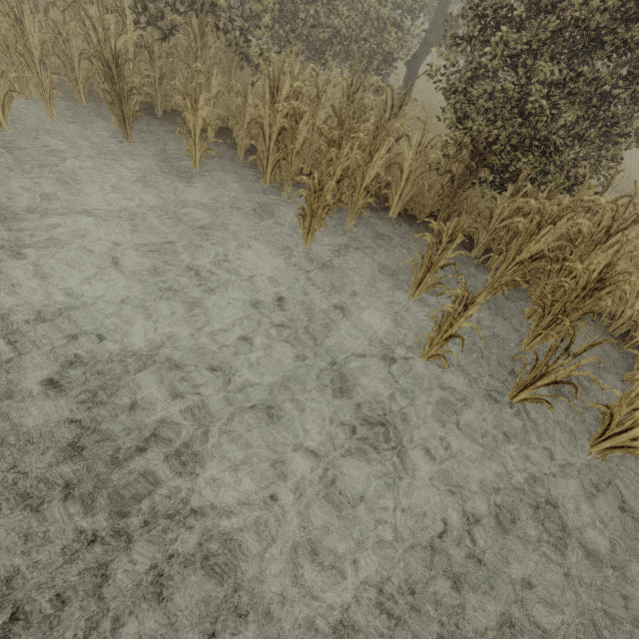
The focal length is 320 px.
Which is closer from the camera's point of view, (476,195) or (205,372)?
(205,372)

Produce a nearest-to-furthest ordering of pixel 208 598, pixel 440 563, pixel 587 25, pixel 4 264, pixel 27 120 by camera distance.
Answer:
1. pixel 208 598
2. pixel 440 563
3. pixel 4 264
4. pixel 587 25
5. pixel 27 120

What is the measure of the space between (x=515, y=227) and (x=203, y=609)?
586 cm

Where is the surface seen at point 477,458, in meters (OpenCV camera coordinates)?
(1.52, 1.33, 3.06)

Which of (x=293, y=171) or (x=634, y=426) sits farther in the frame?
(x=293, y=171)

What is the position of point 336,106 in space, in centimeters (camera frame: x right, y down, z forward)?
(47, -576, 863)

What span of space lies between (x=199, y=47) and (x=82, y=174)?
3.61m

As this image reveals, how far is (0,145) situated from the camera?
4.71 m

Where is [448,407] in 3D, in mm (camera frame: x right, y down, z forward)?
(1370, 936, 3385)

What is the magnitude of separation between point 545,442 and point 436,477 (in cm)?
143

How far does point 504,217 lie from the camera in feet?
16.5

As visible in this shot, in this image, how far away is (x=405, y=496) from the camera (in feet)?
8.78

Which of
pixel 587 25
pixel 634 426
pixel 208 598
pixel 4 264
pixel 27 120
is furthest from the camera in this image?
pixel 27 120

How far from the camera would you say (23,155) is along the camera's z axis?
15.4ft

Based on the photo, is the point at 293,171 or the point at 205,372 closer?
the point at 205,372

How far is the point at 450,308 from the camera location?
116 inches

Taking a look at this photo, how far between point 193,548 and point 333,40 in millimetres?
10362

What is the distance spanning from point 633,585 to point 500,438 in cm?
135

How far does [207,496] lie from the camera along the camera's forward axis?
92.5 inches

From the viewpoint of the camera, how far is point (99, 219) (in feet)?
13.6

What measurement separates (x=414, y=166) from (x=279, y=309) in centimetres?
354

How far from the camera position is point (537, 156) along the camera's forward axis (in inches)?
205

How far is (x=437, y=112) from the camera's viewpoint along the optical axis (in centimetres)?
605
